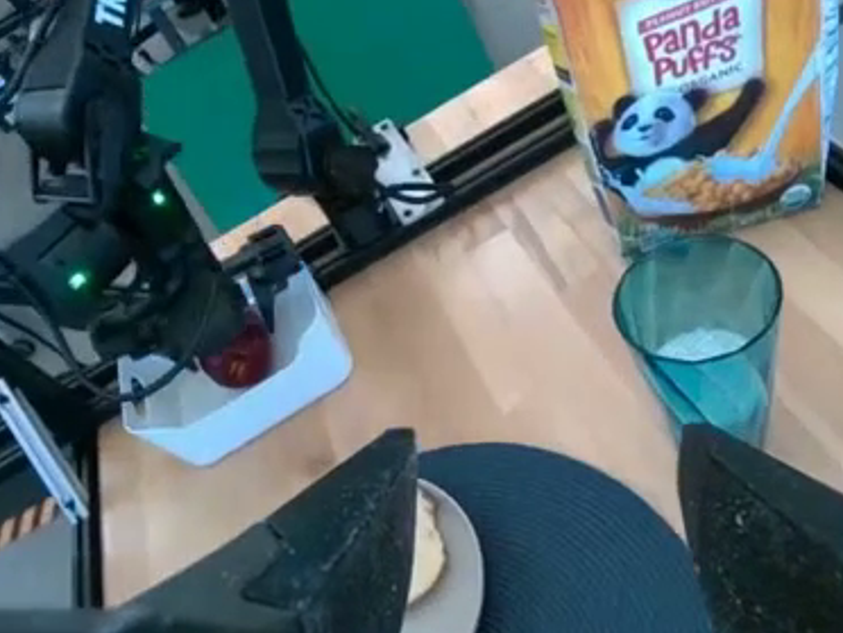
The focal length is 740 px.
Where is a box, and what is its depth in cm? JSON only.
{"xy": [690, 21], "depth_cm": 47.6}
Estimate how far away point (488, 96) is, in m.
0.87
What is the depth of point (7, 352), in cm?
68.9
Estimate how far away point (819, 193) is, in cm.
59.8
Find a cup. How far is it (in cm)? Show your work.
Pixel: (699, 289)
Endpoints: (683, 424), (704, 239)
Apparent size = √((704 − 683)² + (424 − 239)²) = 186 px
True size ≈ 11.0 cm
Depth = focal length × true size ÷ apparent size = 740 × 11.0 ÷ 186 = 43.8 cm
